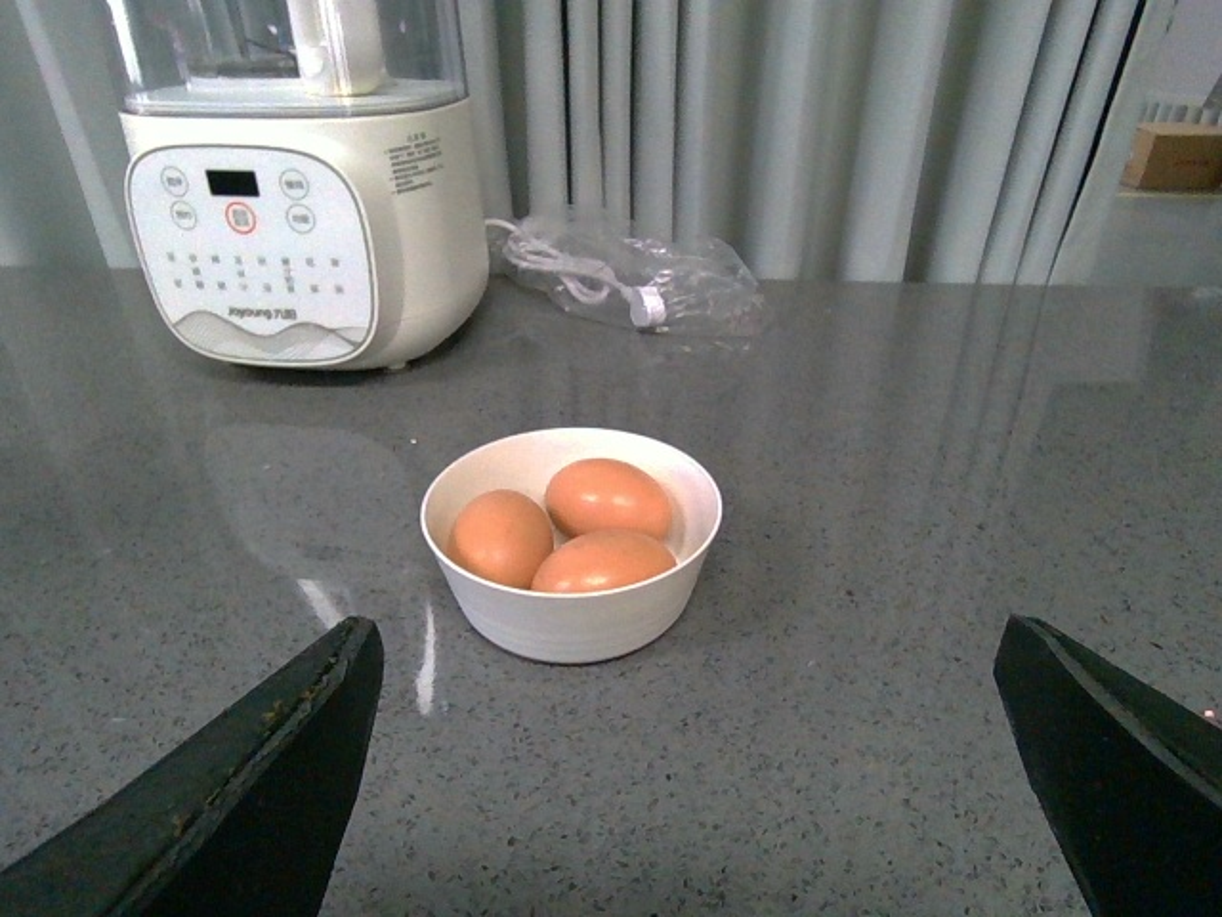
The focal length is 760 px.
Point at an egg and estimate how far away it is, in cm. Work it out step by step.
Pixel: (608, 558)
Endpoints: (536, 569), (669, 550)
Size in the image = √((669 - 536)² + (569 - 550)²) = 134 px
True size ≈ 5.1 cm
Depth = focal length × true size / size in the image = 760 × 5.1 / 134 = 28.9 cm
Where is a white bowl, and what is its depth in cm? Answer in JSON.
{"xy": [537, 625], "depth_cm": 26.7}
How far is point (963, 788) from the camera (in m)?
0.242
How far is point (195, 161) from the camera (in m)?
0.424
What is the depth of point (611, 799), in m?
0.240
